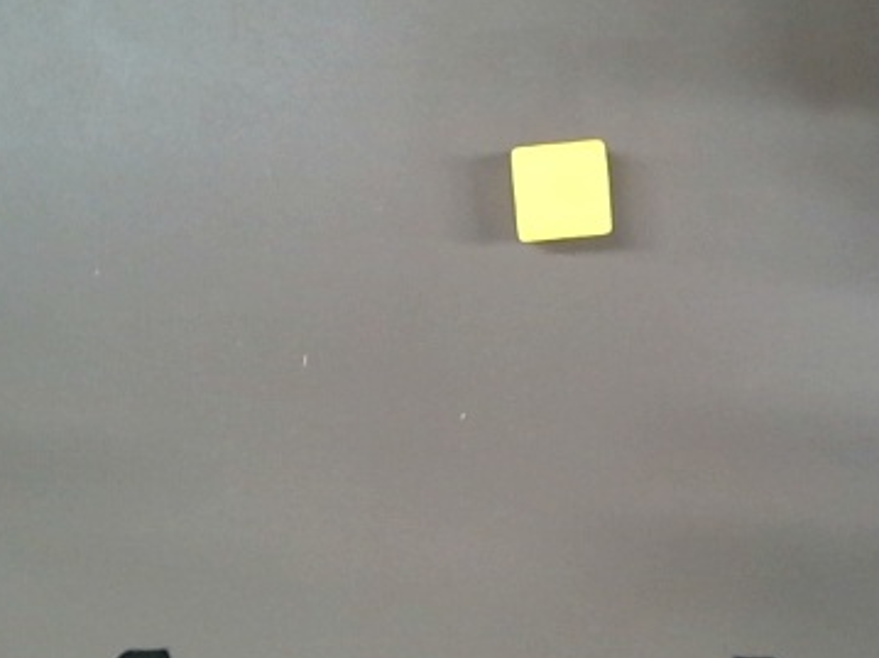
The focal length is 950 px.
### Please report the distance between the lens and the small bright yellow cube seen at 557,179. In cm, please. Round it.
about 49 cm

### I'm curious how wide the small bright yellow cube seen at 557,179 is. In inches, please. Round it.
about 2 in

